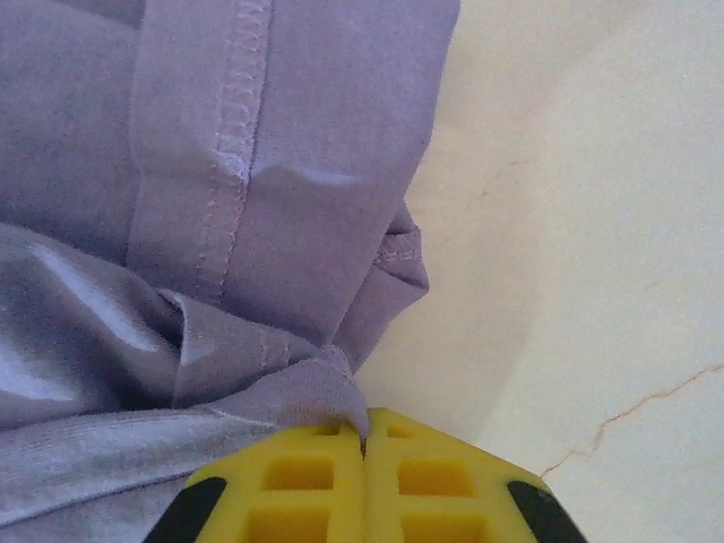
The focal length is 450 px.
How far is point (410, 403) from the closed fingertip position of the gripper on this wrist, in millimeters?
40

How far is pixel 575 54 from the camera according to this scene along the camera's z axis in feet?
0.410

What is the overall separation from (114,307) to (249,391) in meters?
0.029

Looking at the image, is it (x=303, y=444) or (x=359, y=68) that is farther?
(x=359, y=68)

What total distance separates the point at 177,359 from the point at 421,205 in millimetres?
73

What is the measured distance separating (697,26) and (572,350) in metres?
0.105

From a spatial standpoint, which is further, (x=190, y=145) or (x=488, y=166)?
(x=488, y=166)

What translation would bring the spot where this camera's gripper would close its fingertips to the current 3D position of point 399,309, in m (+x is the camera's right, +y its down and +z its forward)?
(0.009, -0.024, 0.024)

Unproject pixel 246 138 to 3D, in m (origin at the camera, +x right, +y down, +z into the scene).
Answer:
(-0.024, -0.028, 0.095)

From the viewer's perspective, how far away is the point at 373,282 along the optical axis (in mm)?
113

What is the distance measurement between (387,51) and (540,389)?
4.31 inches

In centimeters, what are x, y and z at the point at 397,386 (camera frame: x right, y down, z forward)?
(1.1, 3.3, 12.9)

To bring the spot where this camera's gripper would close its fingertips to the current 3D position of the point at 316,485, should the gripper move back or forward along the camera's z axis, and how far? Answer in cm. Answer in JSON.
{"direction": "back", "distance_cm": 2.1}

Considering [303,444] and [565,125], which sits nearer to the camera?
[303,444]

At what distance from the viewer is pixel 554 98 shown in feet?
0.413

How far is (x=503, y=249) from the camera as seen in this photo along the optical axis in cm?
13.0

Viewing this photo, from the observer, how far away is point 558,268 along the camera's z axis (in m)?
0.135

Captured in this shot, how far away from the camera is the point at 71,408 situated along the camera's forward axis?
8.1 centimetres

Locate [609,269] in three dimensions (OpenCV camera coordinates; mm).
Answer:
(79, -1, 140)

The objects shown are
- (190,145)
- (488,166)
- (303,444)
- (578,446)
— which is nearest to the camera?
(303,444)

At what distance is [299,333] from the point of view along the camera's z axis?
0.105 metres

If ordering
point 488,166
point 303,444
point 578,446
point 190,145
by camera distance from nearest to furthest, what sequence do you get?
point 303,444 < point 190,145 < point 488,166 < point 578,446

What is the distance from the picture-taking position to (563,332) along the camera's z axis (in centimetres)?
14.0

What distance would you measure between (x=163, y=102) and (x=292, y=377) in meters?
0.064

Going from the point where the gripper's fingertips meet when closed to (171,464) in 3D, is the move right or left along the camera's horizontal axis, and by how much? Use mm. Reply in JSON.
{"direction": "left", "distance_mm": 37}

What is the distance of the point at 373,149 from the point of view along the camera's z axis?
3.95 inches

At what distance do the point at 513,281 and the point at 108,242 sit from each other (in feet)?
0.357
